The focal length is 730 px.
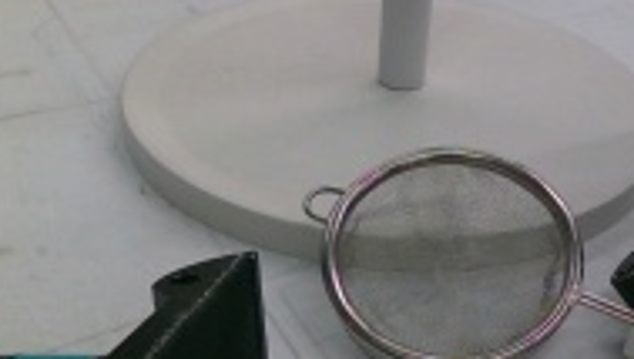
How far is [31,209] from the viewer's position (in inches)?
9.80

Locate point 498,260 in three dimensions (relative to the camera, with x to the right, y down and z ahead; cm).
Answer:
(5.3, 2.3, 20.7)

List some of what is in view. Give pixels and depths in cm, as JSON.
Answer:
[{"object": "white round-based stand", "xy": [266, 112], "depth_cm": 28.0}]

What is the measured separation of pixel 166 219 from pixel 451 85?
0.126 meters

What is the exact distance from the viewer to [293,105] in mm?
286

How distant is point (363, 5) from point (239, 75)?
0.093m

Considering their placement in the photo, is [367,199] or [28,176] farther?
[28,176]

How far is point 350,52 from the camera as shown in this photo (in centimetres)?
32.5

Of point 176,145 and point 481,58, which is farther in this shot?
point 481,58

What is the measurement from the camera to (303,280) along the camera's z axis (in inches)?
8.55

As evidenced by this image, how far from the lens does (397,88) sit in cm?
29.6

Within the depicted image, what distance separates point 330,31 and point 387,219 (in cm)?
15.0

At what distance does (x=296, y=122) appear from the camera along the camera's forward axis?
0.274 meters

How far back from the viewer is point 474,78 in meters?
0.305

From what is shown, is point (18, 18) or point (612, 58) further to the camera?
point (18, 18)

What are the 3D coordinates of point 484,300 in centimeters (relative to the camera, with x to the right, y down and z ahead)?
(4.7, 3.4, 19.8)

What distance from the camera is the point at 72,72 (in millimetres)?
329

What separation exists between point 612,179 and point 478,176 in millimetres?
59
